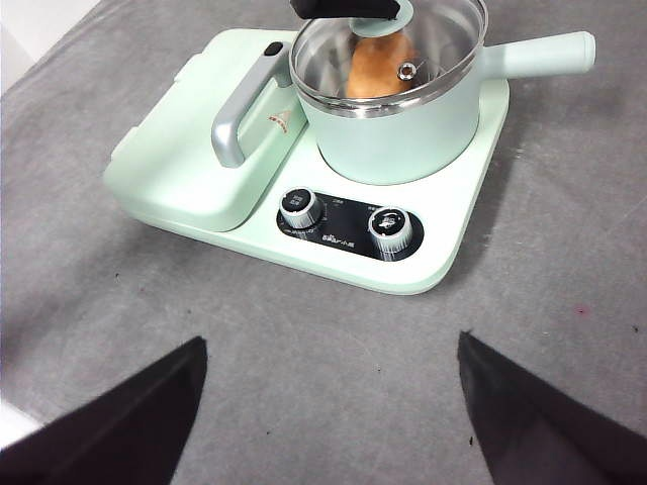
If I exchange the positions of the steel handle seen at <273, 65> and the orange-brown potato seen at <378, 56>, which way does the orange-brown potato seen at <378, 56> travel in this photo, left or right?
left
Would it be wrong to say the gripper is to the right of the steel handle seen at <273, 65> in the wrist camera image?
no
